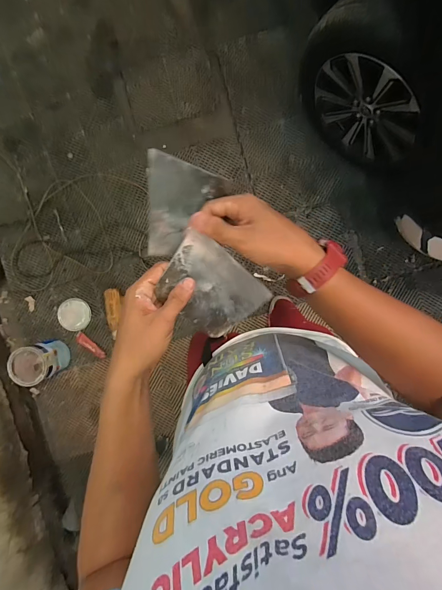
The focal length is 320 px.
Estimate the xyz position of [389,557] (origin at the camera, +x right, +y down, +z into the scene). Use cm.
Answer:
(9.3, 14.5, 17.6)

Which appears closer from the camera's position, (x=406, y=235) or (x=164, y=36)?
(x=406, y=235)

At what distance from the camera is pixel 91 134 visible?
1518mm

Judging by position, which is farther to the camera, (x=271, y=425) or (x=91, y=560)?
(x=91, y=560)

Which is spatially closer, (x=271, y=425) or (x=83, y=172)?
(x=271, y=425)

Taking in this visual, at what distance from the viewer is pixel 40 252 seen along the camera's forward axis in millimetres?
1499

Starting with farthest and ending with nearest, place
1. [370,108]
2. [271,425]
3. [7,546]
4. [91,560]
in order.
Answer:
[7,546] > [370,108] > [91,560] > [271,425]

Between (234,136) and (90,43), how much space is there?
801mm

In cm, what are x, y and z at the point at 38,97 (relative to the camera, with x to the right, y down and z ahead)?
(-86.6, -93.7, 151.4)

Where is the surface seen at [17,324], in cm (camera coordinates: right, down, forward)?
(-110.9, 16.2, 173.3)

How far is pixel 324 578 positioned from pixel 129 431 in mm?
252

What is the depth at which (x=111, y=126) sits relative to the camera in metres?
1.51

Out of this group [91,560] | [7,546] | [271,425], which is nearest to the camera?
[271,425]

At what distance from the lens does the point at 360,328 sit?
37.4 cm

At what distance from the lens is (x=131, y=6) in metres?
1.44

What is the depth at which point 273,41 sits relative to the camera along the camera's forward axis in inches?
57.83

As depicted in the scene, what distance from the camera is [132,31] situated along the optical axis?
4.750 feet

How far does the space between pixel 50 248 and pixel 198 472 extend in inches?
58.98

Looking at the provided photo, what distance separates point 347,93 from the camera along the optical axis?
1.14m

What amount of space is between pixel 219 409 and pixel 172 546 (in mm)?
141

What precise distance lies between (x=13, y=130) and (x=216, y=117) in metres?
0.97

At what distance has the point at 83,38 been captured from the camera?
1.48 metres

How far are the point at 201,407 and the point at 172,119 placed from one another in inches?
57.88
